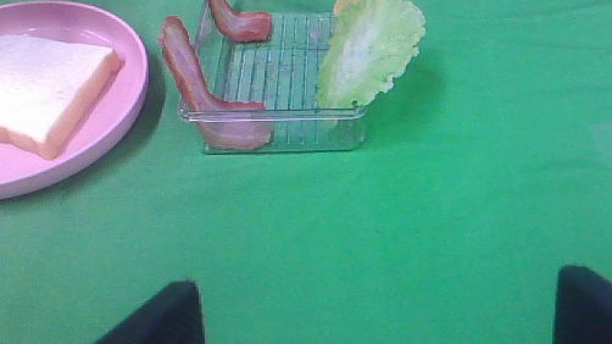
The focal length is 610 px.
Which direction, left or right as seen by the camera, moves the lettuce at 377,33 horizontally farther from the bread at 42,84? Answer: right
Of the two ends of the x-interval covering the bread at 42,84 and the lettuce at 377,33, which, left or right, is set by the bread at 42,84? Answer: left
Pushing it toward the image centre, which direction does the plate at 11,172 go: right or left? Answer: right
